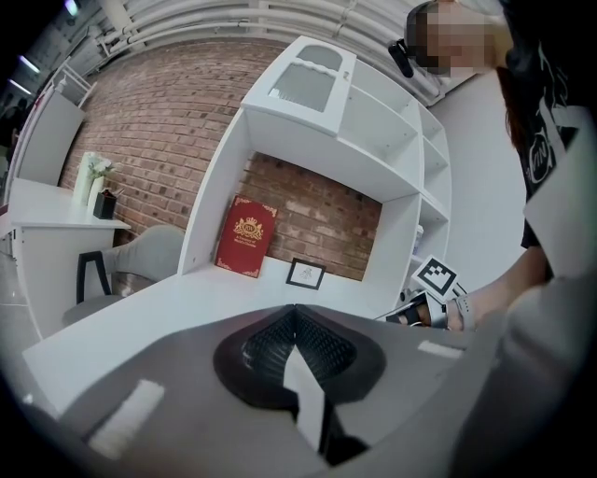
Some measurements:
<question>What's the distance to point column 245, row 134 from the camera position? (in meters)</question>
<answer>0.418 m</answer>
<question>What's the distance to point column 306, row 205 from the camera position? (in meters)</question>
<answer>0.676 m</answer>
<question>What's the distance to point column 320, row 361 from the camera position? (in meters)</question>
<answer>0.069 m</answer>
